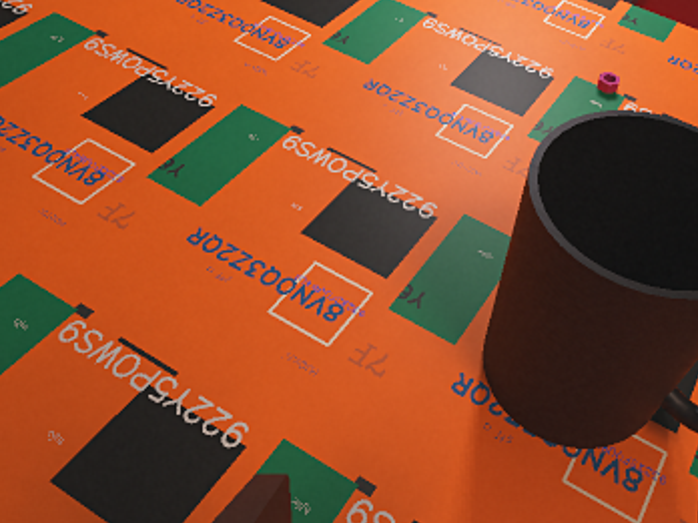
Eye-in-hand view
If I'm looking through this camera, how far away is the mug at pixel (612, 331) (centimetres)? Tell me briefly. Approximately 19.2 centimeters.
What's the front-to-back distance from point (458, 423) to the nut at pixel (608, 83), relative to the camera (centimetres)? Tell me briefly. The nut at pixel (608, 83) is 13.4 centimeters farther back.
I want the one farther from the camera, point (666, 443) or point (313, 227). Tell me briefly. My answer is point (313, 227).
